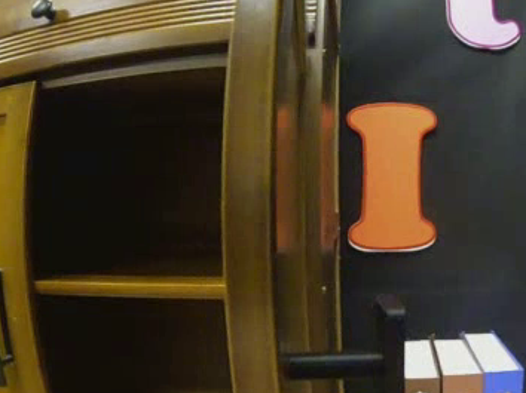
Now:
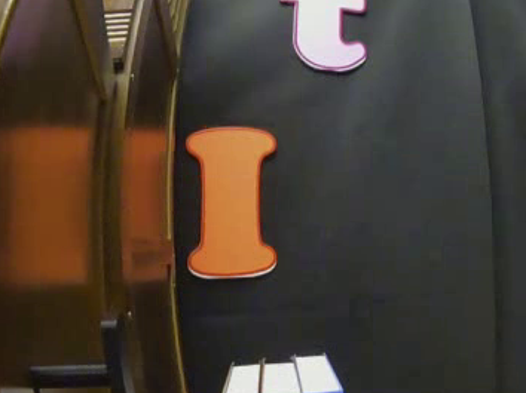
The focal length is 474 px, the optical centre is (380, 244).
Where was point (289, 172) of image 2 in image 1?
[447, 149]
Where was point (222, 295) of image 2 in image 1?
[381, 269]
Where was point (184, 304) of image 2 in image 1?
[345, 277]
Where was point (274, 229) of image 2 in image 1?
[433, 205]
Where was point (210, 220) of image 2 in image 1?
[371, 194]
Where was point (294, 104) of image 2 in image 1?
[451, 81]
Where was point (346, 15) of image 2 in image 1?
out of view
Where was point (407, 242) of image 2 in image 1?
out of view
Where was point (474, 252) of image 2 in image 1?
out of view
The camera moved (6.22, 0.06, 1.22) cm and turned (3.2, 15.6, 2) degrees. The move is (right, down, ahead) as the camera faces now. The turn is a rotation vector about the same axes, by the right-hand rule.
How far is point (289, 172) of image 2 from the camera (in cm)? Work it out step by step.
In image 1: (447, 149)
Lens distortion: too large to triangulate
Estimated depth ~ 91.8 cm
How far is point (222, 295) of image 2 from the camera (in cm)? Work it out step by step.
In image 1: (381, 269)
Lens distortion: too large to triangulate
Estimated depth ~ 87.2 cm
